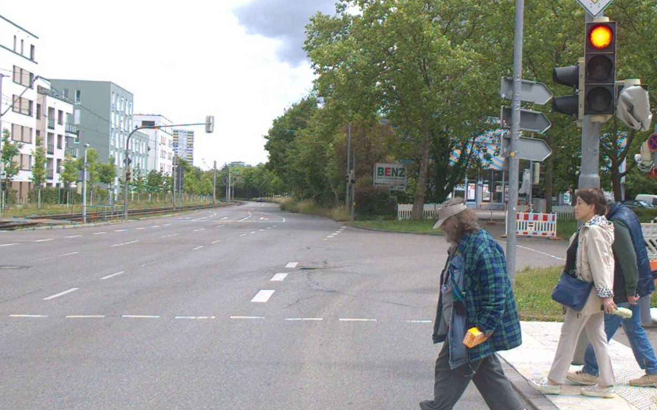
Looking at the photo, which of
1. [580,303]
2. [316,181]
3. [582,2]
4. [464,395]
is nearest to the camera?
[464,395]

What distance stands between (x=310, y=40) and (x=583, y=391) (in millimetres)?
38963

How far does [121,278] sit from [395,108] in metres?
31.9

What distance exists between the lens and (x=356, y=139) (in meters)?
59.2

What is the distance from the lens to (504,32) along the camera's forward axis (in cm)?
4270

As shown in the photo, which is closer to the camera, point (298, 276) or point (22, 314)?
point (22, 314)

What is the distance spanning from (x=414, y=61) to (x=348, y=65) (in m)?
8.21

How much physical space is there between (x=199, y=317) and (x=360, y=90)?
108 feet

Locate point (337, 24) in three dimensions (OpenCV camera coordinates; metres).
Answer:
(0.45, -8.96, 44.14)

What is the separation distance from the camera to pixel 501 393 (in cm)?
573

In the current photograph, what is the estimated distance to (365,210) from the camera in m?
53.4

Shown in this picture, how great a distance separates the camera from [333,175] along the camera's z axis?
6296 cm

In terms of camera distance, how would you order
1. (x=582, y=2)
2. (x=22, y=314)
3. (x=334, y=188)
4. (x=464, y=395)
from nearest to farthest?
(x=464, y=395)
(x=582, y=2)
(x=22, y=314)
(x=334, y=188)

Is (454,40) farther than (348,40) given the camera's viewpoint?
Yes

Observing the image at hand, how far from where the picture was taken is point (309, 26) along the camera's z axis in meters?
45.0

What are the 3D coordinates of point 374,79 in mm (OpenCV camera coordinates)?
(2343, -6102, 43322)

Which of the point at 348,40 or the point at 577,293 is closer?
the point at 577,293

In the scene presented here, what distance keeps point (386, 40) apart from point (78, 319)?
32860mm

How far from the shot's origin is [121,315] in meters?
11.1

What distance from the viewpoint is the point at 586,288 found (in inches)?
255

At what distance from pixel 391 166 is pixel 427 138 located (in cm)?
863

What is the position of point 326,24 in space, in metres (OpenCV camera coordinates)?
(-0.10, -8.88, 43.71)

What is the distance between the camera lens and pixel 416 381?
7421 mm
